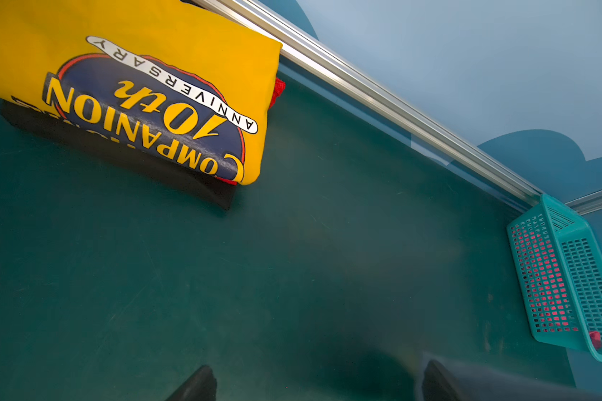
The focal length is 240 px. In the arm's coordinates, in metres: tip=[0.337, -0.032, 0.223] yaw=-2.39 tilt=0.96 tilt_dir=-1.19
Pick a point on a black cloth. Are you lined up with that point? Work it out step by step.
Black cloth: pixel (209, 193)
Going straight down, the gripper lands at: (227, 349)
Offset right in the picture ≈ -0.045 m
Offset up in the picture ≈ 0.158 m
Picture right, in the arm's axes = (cos(yaw), sin(yaw)) = (cos(-2.39), sin(-2.39)) = (-0.731, -0.683)
Picture up, in the arm's axes = (-sin(yaw), cos(yaw)) = (0.683, -0.731)
Move = offset right × picture right + offset up × picture up = -0.045 × (-0.731, -0.683) + 0.158 × (0.683, -0.731) = (0.141, -0.085) m
Goal = tip + move = (0.337, -0.032) + (0.141, -0.085) = (0.478, -0.117) m
Distance to move = √(0.141² + (-0.085)²) = 0.165 m
Lined up (within 0.02 m)? 0.165 ≥ 0.02, so no
